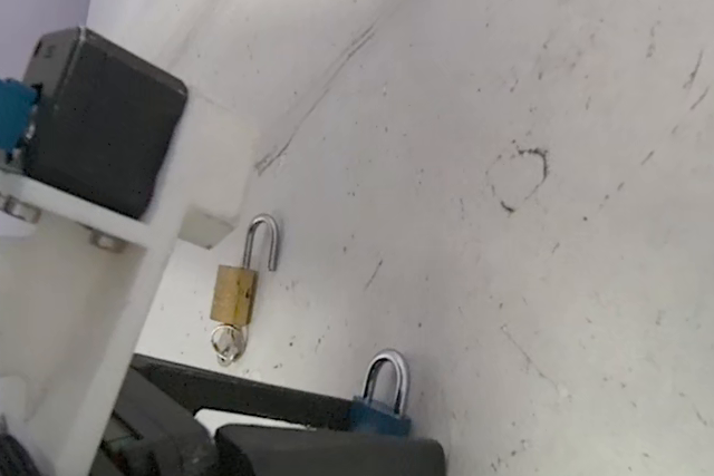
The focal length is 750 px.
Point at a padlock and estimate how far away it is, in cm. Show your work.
Location: (238, 277)
Edge pixels: (215, 350), (267, 215)
Apparent size = √((267 − 215)² + (350 − 215)²) = 145 px
Real size ≈ 6.4 cm
Depth = focal length × real size ÷ apparent size = 750 × 6.4 ÷ 145 = 33.1 cm
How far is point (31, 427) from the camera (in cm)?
16.2
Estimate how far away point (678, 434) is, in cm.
17.3
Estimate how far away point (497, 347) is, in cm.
22.1
